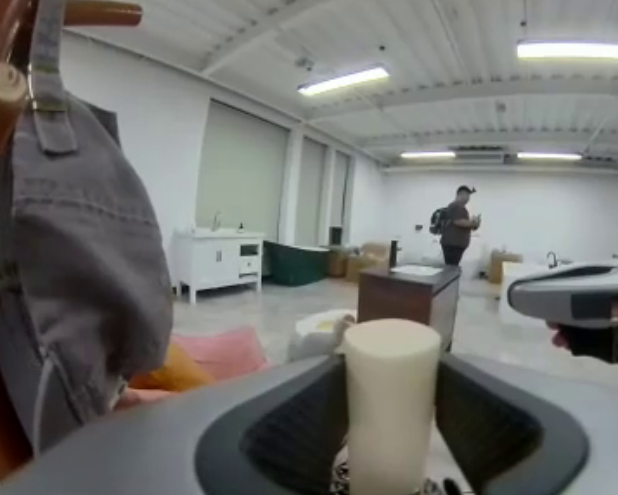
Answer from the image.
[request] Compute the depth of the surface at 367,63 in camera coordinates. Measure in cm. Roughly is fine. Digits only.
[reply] 247
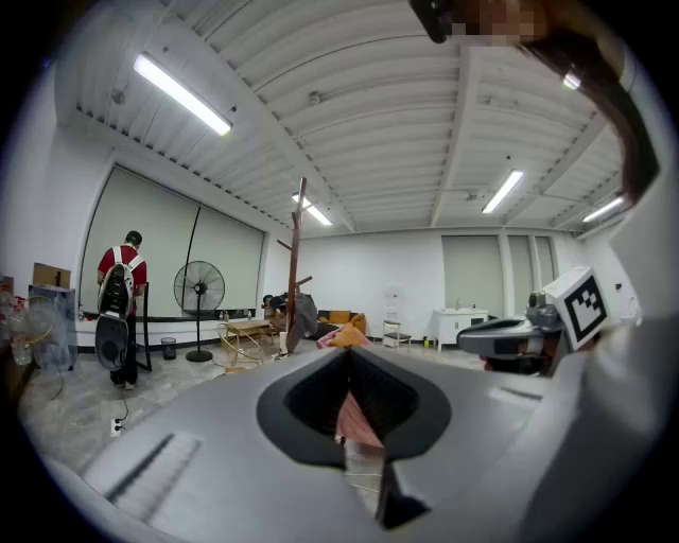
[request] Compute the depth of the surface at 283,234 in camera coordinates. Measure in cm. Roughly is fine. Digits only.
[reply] 418
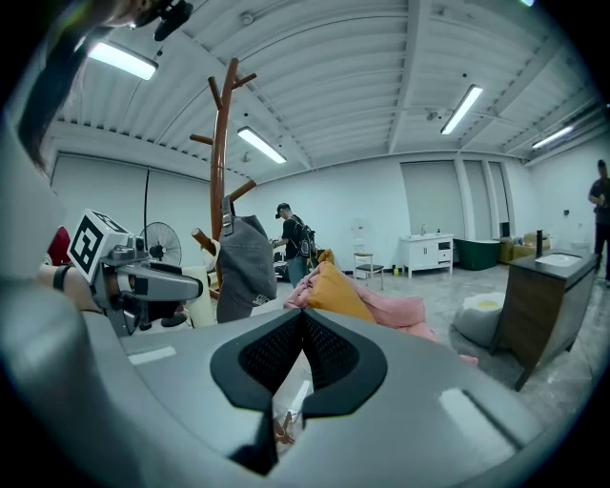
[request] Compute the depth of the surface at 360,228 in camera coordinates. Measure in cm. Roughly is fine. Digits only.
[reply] 299
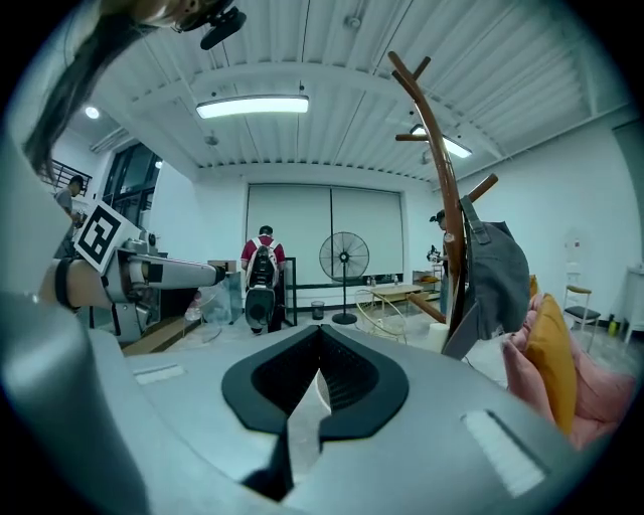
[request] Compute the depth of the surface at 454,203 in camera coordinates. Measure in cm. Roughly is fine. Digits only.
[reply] 22
